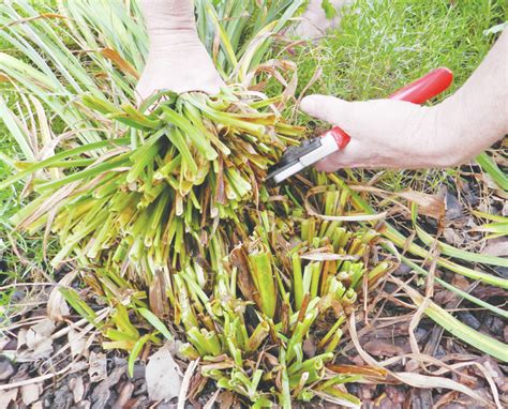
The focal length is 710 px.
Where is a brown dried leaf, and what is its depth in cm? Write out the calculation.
Position in the image: (59, 300)
Opposite edges: (54, 320), (74, 270)
Span in pixels = sqrt((74 - 54)^2 + (320 - 270)^2) = 54 px
Physical span ≈ 5.5 cm
Depth = focal length * physical span / span in pixels = 710 * 5.5 / 54 = 72.3 cm
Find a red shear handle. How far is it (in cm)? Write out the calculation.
Position in the image: (409, 95)
Opposite edges: (335, 138), (451, 72)
Span in pixels = sqrt((451 - 335)^2 + (138 - 72)^2) = 133 px
Physical span ≈ 13.0 cm
Depth = focal length * physical span / span in pixels = 710 * 13.0 / 133 = 69.4 cm
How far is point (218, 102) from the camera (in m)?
0.70
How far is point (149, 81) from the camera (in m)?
0.74
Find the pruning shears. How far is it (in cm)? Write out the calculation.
Position in the image: (342, 138)
Opposite edges: (267, 179), (451, 72)
Span in pixels = sqrt((451 - 267)^2 + (179 - 72)^2) = 213 px
Physical span ≈ 21.1 cm
Depth = focal length * physical span / span in pixels = 710 * 21.1 / 213 = 70.3 cm
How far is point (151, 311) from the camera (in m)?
0.72
